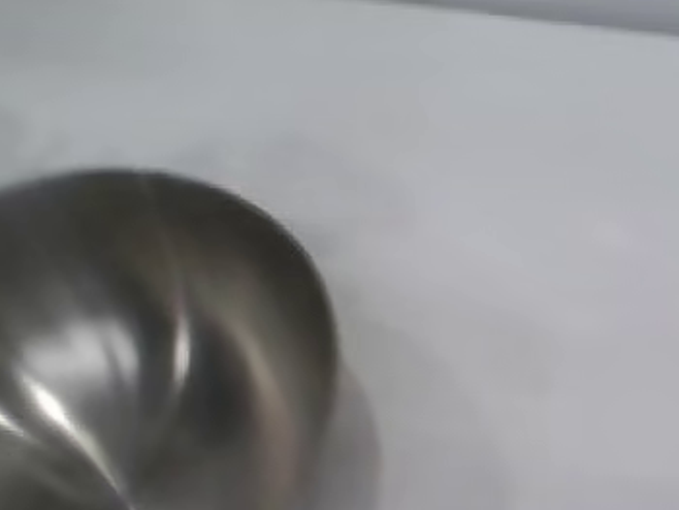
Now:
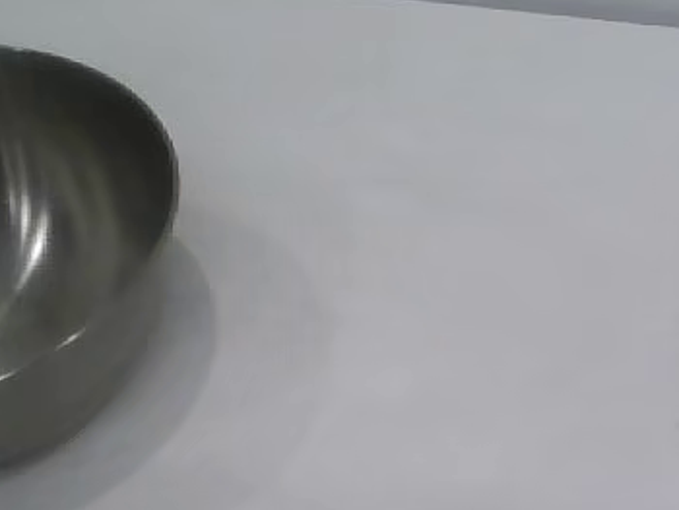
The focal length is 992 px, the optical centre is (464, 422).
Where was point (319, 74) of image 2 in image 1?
[516, 151]
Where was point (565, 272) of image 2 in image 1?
out of view
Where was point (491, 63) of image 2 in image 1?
out of view
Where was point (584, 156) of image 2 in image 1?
out of view
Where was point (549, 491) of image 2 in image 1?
out of view
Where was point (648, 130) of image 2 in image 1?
out of view
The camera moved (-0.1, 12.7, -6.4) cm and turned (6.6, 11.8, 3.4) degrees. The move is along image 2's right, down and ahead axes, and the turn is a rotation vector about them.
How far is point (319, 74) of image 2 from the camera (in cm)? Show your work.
In image 1: (516, 151)
Lens distortion: small
Corrected for the turn = (516, 151) rotated by (-6.6, -11.8, -3.4) degrees = (299, 272)
Disparity in y = 272 - 74 = 198 px
Pixels from centre = 272 - 422 = -150 px
Depth = (focal length · move down - pixels from centre · move ahead) / disparity = (992 · 12.7 - (-150) · (-6.4)) / 198 = (12598.4 - 960) / 198 = 11638.4 / 198 = 58.8 cm
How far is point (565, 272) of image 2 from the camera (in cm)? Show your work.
In image 1: out of view, so can't triangulate
Depth by eye ≈ 48.9 cm
